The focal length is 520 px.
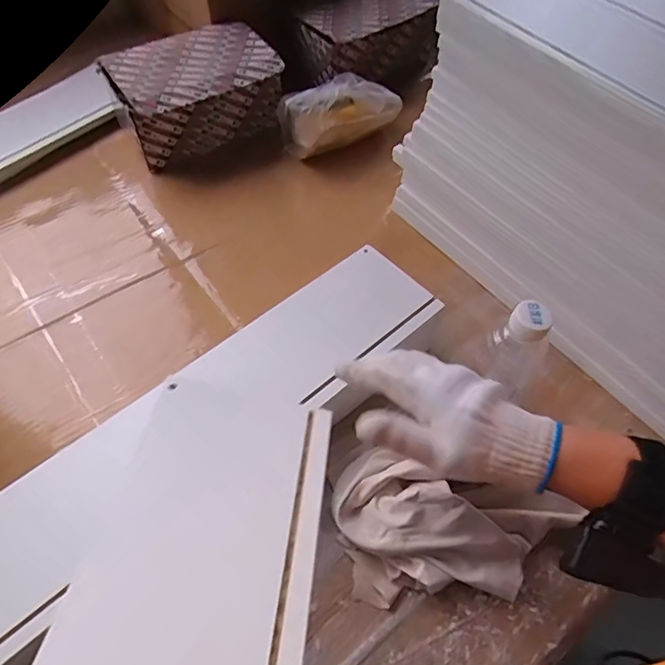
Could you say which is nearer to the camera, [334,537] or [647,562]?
[647,562]

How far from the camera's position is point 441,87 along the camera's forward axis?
604mm

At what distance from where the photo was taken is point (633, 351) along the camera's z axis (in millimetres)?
553

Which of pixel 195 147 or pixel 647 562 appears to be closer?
pixel 647 562

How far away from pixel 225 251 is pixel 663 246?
523mm

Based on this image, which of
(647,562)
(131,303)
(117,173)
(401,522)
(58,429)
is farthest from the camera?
(117,173)

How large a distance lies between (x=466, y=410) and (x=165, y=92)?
2.092 feet

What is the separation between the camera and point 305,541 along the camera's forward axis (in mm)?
297

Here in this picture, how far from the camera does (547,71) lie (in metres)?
0.497

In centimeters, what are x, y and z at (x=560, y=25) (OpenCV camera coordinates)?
(28.3, -38.2, 64.6)

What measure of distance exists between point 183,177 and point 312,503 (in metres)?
0.677

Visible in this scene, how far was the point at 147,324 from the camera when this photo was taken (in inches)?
25.25

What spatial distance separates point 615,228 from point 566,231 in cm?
5.4

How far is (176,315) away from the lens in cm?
64.6

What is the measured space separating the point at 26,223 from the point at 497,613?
754 mm

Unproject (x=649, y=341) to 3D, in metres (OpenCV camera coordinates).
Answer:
(0.323, 0.009, 0.530)

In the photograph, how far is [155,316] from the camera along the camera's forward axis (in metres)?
0.648

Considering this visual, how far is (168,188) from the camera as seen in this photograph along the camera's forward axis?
0.835 metres

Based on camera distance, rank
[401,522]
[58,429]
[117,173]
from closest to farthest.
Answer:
[401,522] < [58,429] < [117,173]

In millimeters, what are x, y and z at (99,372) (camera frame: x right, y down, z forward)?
(-270, 46, 603)

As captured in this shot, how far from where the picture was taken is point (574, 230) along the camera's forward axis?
545 mm

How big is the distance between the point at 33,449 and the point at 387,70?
2.752ft

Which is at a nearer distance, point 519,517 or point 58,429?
point 519,517
